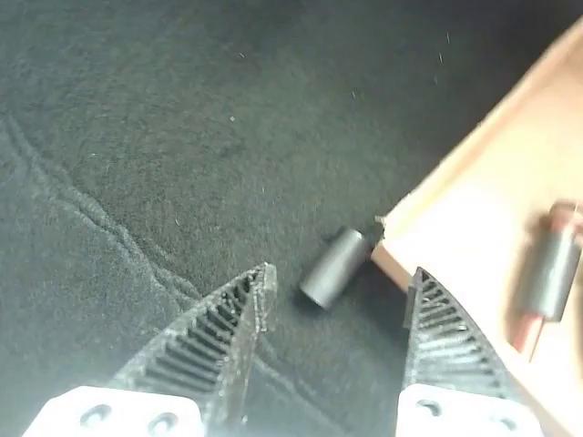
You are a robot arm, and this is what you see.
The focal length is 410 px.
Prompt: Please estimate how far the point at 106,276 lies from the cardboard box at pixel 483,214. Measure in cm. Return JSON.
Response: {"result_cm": 18.0}

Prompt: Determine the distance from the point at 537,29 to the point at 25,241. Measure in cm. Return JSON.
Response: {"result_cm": 28.3}

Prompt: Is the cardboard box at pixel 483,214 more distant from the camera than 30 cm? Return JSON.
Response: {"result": false}

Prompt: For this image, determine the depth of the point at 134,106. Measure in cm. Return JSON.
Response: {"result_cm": 21.8}

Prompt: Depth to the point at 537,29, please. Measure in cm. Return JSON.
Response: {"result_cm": 21.6}

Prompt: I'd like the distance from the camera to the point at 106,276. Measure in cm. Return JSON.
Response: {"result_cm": 19.9}

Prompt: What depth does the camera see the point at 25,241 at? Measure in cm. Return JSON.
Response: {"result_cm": 20.5}

